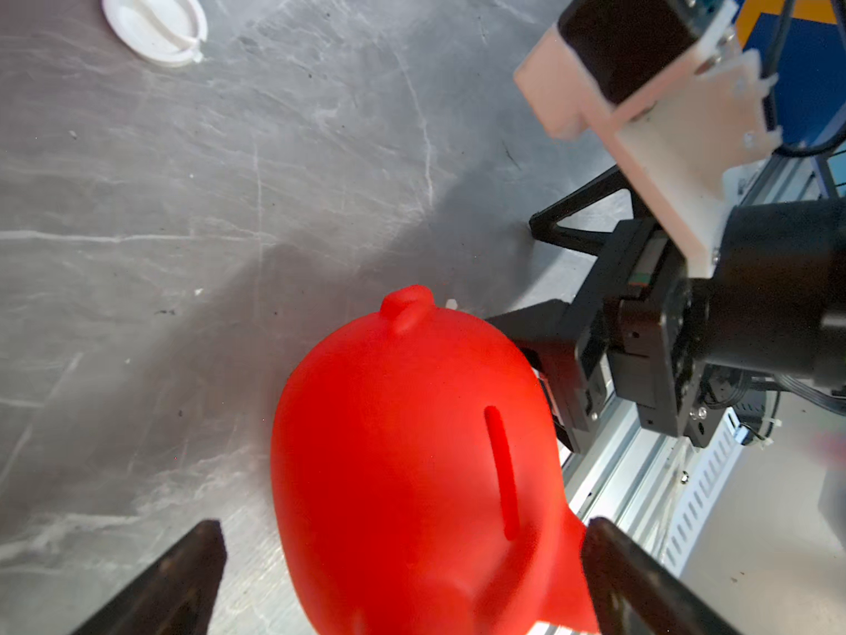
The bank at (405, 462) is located 19 mm from the end effector's fingertips.
